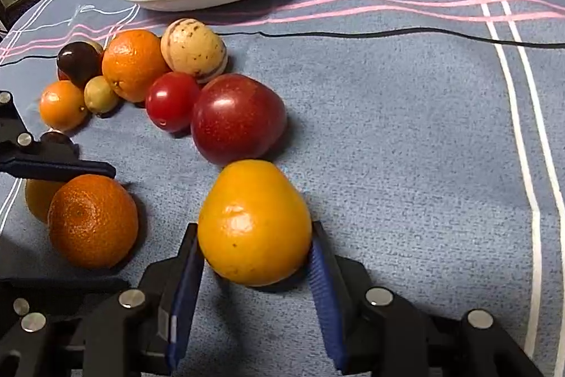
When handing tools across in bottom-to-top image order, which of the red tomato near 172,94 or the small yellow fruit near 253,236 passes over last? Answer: the red tomato
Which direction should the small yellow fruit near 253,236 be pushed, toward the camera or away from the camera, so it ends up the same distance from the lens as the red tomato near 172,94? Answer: away from the camera
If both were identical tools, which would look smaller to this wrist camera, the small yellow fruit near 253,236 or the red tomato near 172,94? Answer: the red tomato
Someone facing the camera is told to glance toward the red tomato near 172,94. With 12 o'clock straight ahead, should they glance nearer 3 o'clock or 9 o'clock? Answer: 3 o'clock
